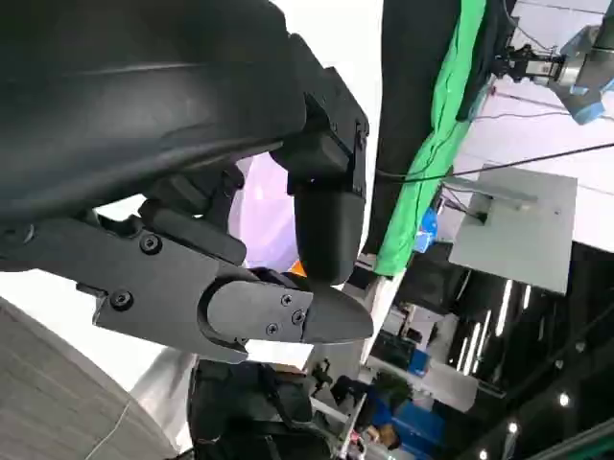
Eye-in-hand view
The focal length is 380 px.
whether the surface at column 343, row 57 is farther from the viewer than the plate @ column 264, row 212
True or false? true
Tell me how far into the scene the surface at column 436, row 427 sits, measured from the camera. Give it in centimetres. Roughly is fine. Maybe 429 cm.
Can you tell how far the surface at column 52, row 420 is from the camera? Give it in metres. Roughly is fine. The camera is 1.06 m from the surface at column 52, row 420.
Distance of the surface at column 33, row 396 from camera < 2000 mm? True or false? true
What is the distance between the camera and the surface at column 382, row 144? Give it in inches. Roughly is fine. Close to 28 in.
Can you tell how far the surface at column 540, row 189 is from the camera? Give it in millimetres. 1317 mm, roughly.
